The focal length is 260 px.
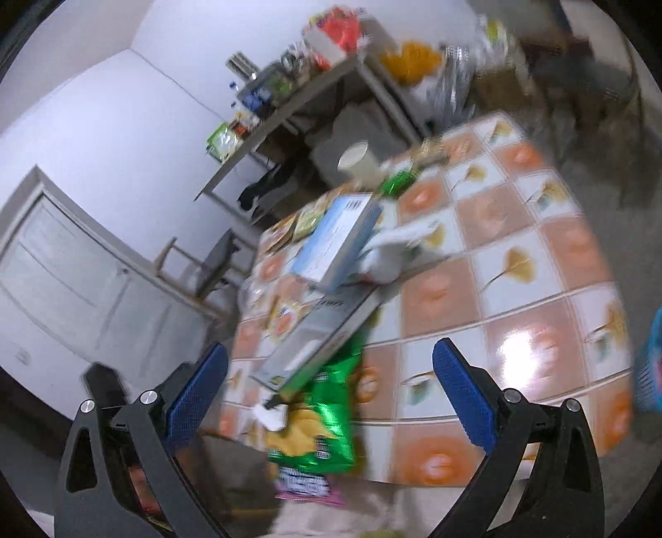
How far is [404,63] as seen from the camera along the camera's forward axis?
1198 mm

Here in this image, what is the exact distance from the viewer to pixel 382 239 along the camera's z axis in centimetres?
33.1

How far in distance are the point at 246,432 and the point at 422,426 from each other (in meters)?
0.335

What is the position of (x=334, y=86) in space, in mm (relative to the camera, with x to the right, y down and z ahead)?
(45, -1351, 1497)

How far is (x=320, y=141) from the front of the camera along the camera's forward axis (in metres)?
1.431

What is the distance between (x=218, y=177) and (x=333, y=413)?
50.48 inches

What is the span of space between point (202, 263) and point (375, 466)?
5.436ft

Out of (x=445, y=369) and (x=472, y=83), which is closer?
(x=445, y=369)

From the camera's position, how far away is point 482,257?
29.0 centimetres

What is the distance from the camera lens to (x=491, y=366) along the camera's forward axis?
0.213m

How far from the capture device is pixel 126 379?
127.3 centimetres

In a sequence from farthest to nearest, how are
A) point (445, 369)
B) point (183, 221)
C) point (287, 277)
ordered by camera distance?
point (183, 221), point (287, 277), point (445, 369)

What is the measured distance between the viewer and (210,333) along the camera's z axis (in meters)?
1.857

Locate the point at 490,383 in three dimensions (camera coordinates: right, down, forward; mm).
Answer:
(53, 36, 65)

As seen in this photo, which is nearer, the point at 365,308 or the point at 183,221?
the point at 365,308

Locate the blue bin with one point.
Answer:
(651, 364)

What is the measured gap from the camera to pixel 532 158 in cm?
29.1

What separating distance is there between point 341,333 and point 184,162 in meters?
2.143
